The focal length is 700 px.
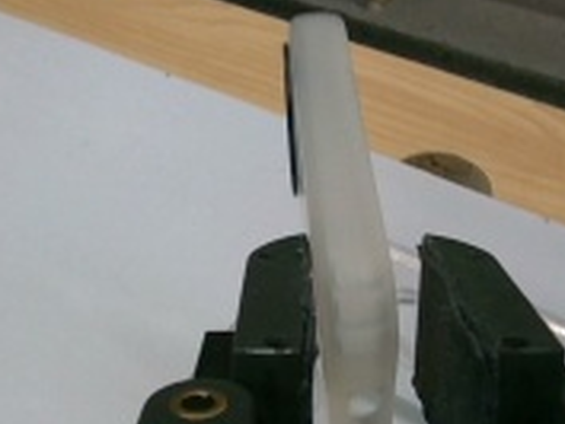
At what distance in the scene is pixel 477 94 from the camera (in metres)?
0.375

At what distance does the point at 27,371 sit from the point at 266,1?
1.408 metres

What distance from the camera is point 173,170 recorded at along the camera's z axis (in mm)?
316

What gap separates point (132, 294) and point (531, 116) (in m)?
0.225

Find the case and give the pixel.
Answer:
(343, 266)

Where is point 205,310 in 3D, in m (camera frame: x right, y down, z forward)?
(-0.029, 0.038, 0.264)

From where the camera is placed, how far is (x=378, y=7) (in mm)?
1525

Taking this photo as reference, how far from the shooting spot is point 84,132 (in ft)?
1.103

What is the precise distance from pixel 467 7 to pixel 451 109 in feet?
4.072

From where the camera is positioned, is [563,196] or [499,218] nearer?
[499,218]

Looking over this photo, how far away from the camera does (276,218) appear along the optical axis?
295mm

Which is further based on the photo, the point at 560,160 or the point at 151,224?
the point at 560,160

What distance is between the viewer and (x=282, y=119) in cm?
33.5

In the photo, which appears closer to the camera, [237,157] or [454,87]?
[237,157]

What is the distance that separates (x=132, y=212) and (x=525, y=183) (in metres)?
0.184

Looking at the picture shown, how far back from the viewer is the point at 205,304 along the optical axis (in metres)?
0.266

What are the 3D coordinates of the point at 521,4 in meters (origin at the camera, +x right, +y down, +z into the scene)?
(0.518, -0.446, 1.501)

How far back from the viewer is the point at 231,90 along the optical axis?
1.267 feet
